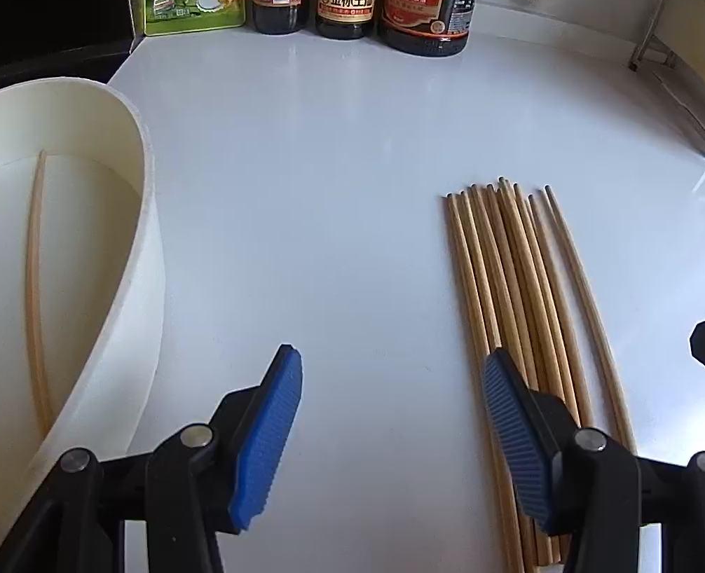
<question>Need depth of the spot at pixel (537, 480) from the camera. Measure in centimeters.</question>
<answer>Close to 7.3 centimeters.</answer>
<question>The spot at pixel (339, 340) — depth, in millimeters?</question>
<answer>I'd estimate 216 millimeters.</answer>
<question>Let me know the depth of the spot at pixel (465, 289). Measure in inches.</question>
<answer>About 9.3 inches.</answer>
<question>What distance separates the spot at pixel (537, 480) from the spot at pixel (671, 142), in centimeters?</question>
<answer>Roughly 47.4 centimeters.</answer>
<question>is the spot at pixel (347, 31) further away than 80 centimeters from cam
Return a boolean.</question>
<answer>False</answer>
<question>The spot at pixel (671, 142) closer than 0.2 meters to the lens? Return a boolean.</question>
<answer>False</answer>
